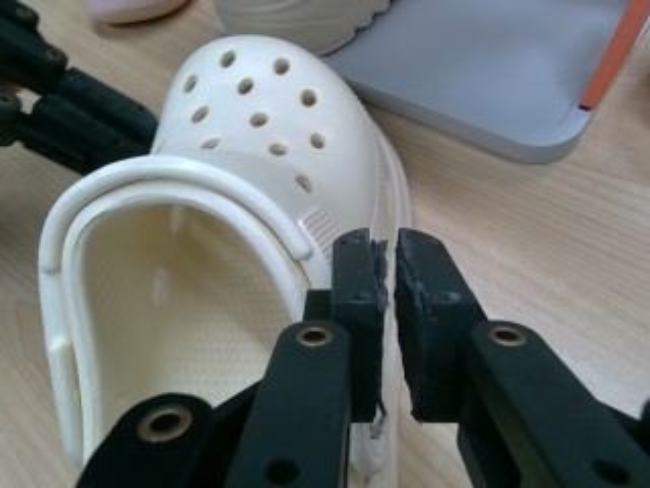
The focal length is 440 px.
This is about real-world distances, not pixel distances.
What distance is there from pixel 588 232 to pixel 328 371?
6.44 inches

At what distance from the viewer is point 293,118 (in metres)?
0.177

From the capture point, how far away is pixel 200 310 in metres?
0.195

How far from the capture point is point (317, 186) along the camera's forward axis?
0.530 feet

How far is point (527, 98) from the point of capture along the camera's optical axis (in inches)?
8.25

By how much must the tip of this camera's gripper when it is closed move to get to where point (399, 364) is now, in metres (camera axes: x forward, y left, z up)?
(0.064, -0.015, -0.042)

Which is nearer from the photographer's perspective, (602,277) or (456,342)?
(456,342)

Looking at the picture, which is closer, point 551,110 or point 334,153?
point 334,153

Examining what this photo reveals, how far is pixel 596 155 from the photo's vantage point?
0.198 metres

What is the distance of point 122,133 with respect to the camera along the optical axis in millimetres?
189

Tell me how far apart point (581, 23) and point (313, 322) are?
0.241m

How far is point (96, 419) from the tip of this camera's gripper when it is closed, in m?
0.091

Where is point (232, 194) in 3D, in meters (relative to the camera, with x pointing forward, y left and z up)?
(0.102, 0.021, 0.011)

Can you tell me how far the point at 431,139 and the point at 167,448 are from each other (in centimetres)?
20.2

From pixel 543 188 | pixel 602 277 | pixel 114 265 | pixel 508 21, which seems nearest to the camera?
pixel 114 265

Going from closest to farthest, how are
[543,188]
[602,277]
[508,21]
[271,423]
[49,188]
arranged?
[271,423] → [602,277] → [543,188] → [508,21] → [49,188]

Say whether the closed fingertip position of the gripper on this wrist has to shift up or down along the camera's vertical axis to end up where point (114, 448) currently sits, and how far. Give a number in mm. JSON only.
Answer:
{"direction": "down", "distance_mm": 18}

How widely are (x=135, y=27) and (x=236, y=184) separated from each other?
0.305 meters

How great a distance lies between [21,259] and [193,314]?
127 millimetres

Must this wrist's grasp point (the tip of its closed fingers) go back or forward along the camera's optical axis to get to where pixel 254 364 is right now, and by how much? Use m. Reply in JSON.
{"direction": "forward", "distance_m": 0.076}

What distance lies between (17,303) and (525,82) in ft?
0.929

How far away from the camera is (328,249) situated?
0.114 m

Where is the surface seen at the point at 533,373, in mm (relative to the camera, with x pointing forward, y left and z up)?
(62, -30, -19)

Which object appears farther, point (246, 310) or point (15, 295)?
point (15, 295)

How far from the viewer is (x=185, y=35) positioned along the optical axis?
318 mm

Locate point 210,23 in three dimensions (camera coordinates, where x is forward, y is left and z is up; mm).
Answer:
(319, 82, 158)

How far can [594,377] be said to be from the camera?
6.14 inches
